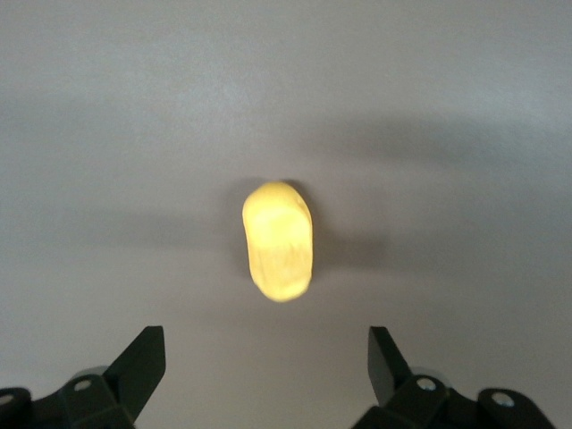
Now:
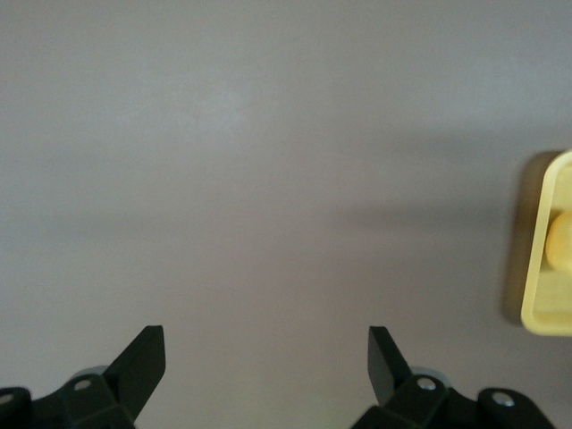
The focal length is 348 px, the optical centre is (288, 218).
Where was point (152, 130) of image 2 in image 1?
[73, 128]
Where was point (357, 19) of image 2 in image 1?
out of view
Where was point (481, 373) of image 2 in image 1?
out of view
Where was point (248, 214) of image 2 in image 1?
[231, 286]
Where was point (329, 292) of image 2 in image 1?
[347, 412]
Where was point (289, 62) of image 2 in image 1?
[330, 33]
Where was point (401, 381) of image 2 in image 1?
on the gripper
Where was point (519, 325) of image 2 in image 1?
out of view
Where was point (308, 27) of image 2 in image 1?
out of view
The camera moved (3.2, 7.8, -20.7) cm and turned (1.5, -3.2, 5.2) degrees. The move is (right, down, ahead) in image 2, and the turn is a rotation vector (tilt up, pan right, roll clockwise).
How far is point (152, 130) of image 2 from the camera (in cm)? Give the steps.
Same point in image 1: (73, 128)
Lens distortion: small
Corrected for the turn = (73, 128) rotated by (-1.5, 3.2, -5.2) degrees = (94, 159)
Disparity in x = 94 - 152 = -58 px
Pixels from centre = 94 - 288 = -194 px
Depth = (focal length * move right - pixels from centre * move ahead) / disparity = (348 * 3.2 - (-194) * (-20.7)) / (-58) = (1113.6 - 4015.8) / (-58) = -2902.2 / (-58) = 50.0 cm
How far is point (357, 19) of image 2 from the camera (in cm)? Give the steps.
Same point in image 1: out of view, so can't triangulate
Depth by eye ≈ 43.6 cm
